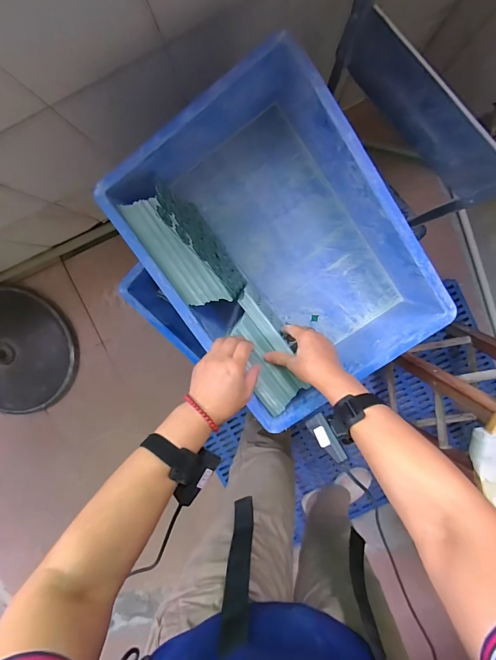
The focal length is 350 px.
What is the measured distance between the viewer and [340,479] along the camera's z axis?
1.169m

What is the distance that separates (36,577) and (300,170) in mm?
669

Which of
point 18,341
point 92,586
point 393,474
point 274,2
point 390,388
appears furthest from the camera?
point 18,341

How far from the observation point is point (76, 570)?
0.993 feet

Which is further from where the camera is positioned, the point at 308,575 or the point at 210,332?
the point at 308,575

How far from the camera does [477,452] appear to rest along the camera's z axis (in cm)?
55.4

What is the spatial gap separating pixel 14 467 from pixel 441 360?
5.473 ft

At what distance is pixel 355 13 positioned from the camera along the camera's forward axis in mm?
493

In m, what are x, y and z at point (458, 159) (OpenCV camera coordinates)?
(0.336, -0.273, 0.553)

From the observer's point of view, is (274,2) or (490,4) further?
(490,4)

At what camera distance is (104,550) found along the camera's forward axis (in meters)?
0.320

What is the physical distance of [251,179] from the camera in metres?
0.642

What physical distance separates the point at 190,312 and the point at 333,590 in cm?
49.9

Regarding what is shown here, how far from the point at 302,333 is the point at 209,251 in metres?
0.204

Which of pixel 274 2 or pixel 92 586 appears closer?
pixel 92 586

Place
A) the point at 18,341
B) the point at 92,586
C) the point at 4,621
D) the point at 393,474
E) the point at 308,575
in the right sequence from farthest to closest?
the point at 18,341
the point at 308,575
the point at 393,474
the point at 92,586
the point at 4,621

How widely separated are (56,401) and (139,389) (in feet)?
1.006

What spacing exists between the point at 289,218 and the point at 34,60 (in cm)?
43.4

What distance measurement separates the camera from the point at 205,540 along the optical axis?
56.0cm

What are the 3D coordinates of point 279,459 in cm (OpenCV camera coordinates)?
(6.6, 27.2, 72.9)

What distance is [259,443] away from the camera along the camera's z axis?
827 mm

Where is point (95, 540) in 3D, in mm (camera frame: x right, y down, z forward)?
(-142, 195, 322)

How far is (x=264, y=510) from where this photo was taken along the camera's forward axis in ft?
1.994
